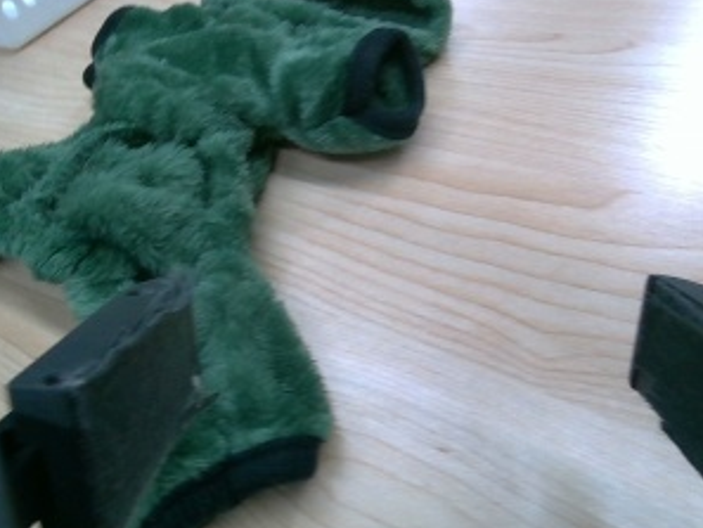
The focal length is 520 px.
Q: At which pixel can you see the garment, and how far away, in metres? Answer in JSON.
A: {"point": [192, 164], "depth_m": 0.191}
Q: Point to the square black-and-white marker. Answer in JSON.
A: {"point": null}
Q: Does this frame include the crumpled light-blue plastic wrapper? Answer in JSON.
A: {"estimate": false}
